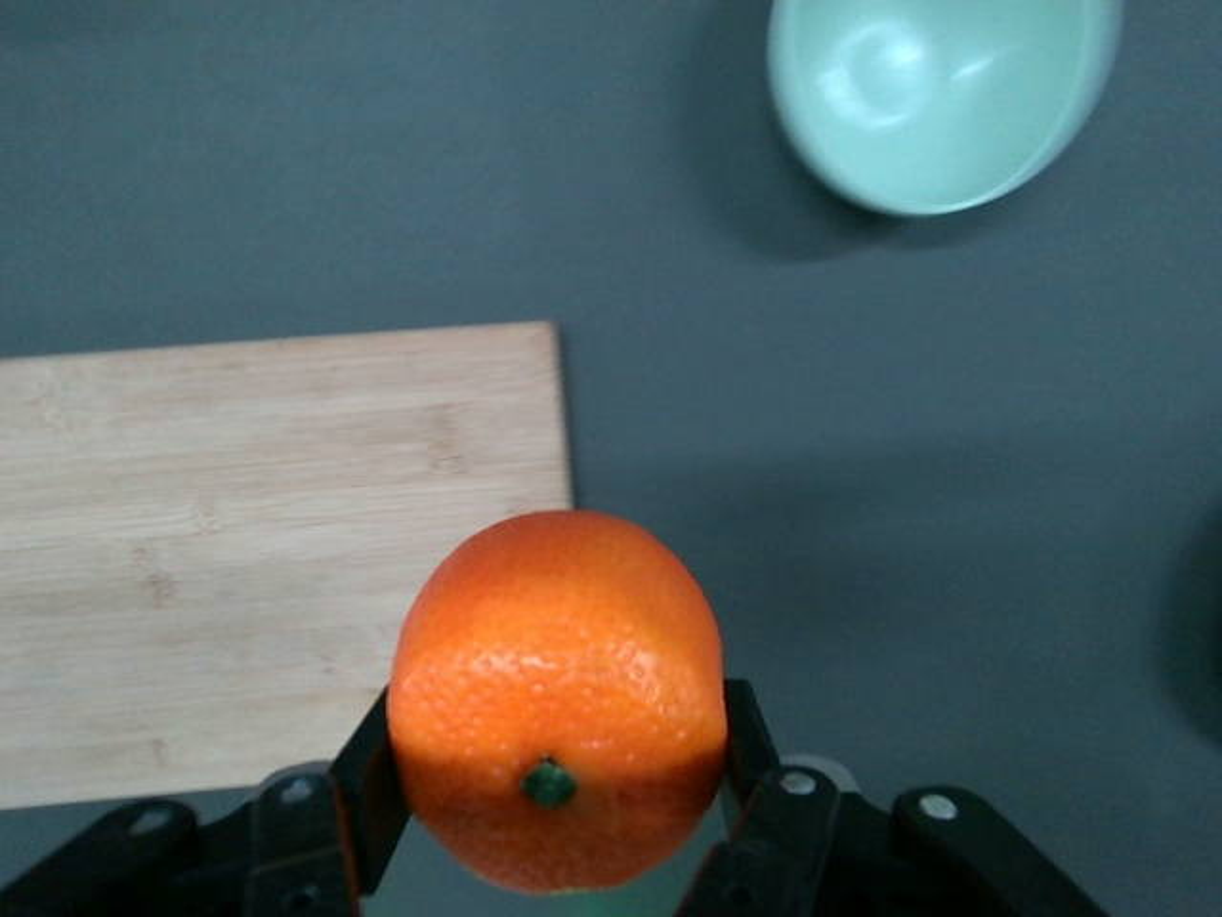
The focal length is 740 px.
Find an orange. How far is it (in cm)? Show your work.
Pixel: (558, 707)
Endpoints: (387, 710), (723, 691)
Size in the image = sqrt((723 - 387)^2 + (710 - 691)^2) = 337 px
Actual size ≈ 6.0 cm
Depth = focal length * actual size / size in the image = 740 * 6.0 / 337 = 13.2 cm
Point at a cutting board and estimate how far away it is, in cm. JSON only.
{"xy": [231, 514], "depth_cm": 36.6}
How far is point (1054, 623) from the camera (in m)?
0.42
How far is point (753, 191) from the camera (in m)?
0.35
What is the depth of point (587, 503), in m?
0.39
